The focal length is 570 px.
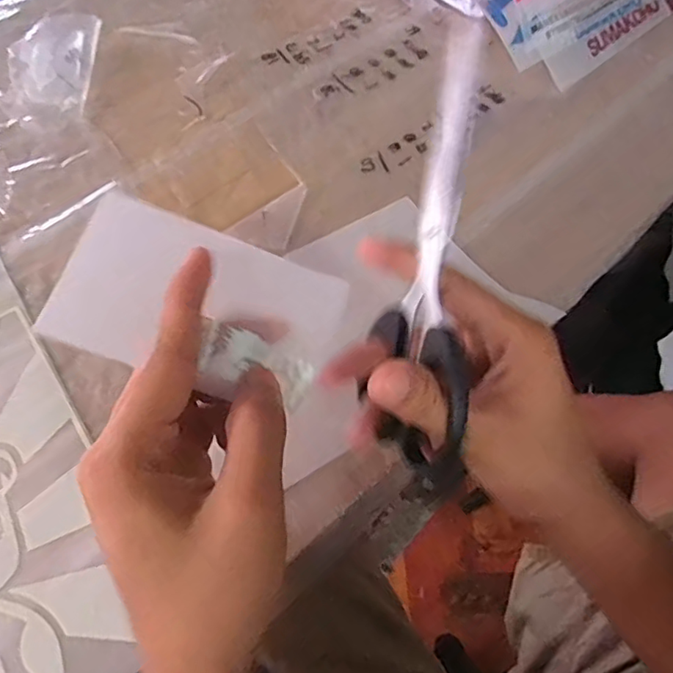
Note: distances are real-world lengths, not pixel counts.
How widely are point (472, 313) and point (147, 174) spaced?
28.8cm

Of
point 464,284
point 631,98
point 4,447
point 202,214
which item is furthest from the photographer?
point 631,98

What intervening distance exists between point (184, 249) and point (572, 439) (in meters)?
0.18

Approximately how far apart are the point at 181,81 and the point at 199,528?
0.41 metres

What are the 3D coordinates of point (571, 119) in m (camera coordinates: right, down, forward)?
(0.193, -0.178, 0.469)

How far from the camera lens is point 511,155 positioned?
1.469 feet

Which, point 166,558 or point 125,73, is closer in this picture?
point 166,558

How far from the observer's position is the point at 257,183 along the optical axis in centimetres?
42.5

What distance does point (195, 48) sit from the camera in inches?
19.78

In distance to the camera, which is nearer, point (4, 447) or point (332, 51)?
point (4, 447)

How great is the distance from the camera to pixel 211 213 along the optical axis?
411 millimetres

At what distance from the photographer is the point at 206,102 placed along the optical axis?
46.8 cm

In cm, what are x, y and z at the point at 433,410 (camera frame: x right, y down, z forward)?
(3.9, 3.0, 22.9)

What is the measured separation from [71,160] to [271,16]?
239mm

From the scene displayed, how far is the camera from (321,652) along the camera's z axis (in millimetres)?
347

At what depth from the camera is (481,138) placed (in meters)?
0.45

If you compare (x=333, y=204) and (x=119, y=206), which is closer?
(x=119, y=206)

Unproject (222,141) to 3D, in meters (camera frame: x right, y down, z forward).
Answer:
(-0.089, -0.153, 0.446)

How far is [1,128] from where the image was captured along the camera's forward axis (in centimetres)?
44.5

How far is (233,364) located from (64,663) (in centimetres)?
17.6

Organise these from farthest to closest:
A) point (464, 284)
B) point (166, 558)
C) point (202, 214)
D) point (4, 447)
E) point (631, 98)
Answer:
point (631, 98)
point (202, 214)
point (4, 447)
point (464, 284)
point (166, 558)

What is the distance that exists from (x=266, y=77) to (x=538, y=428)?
392mm

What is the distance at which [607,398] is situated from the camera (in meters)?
0.64
